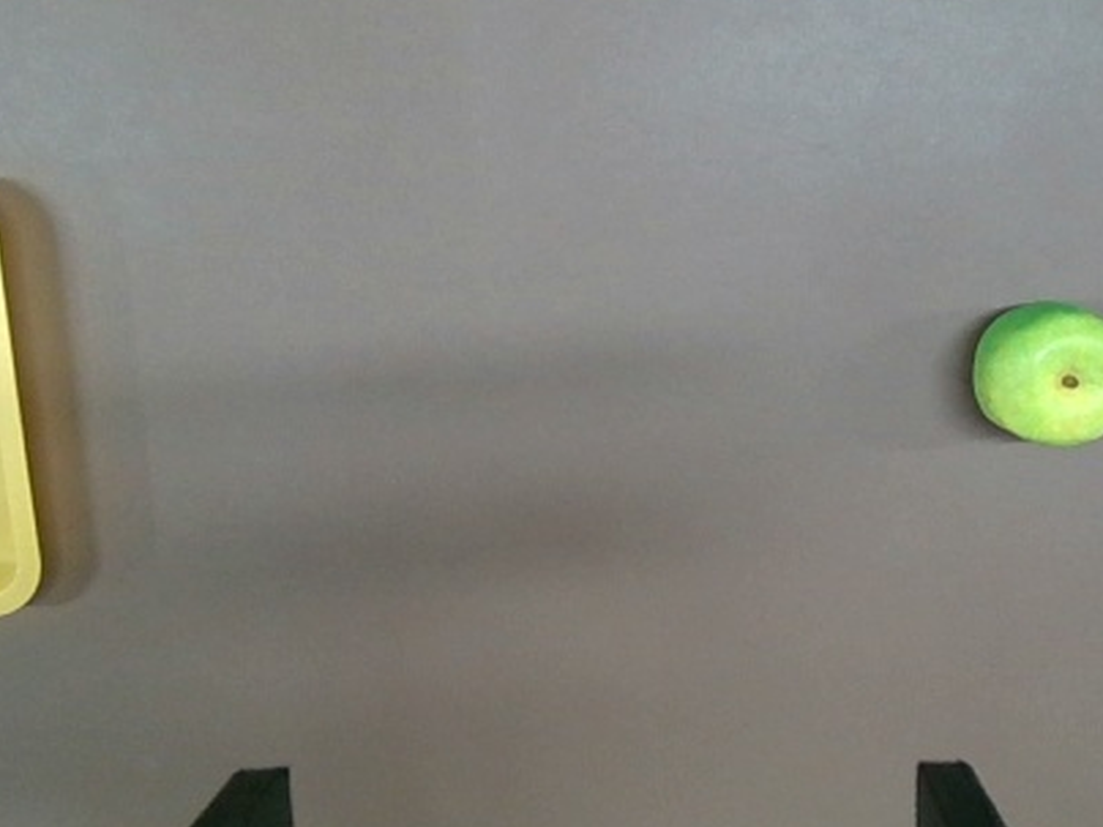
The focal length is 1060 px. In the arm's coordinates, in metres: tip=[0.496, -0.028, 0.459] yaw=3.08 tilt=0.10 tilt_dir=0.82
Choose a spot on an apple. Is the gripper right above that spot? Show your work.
Apple: pixel (1052, 372)
Where the gripper would land: (699, 349)
Gap right in the image: about 0.186 m
Gap up in the image: about -0.003 m
Image right, in the arm's axes = (cos(yaw), sin(yaw)) = (cos(3.08), sin(3.08)) = (-0.998, 0.062)
Image up, in the arm's axes = (-sin(yaw), cos(yaw)) = (-0.062, -0.998)
Move = gap right * image right + gap up * image up = 0.186 * (-0.998, 0.062) + (-0.003) * (-0.062, -0.998) = (-0.185, 0.015) m
New position = tip + move = (0.496, -0.028) + (-0.185, 0.015) = (0.311, -0.013) m
Distance to move = sqrt((-0.185)^2 + 0.015^2) = 0.186 m
Lined up (within 0.02 m)? 0.186 >= 0.02, so no
